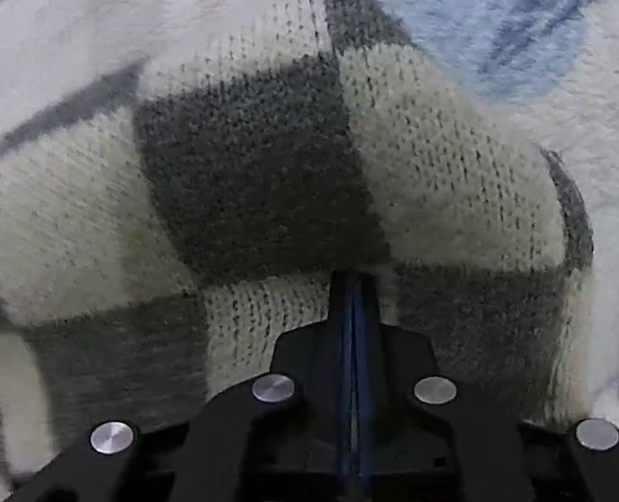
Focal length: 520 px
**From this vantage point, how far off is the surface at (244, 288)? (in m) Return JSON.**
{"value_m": 0.138}

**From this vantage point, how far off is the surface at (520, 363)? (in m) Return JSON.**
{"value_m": 0.122}

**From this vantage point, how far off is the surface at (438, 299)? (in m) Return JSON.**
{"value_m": 0.123}

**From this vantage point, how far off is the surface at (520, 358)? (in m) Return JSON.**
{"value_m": 0.122}

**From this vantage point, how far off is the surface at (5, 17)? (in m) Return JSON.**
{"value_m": 0.260}

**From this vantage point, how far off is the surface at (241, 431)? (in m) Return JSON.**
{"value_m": 0.074}

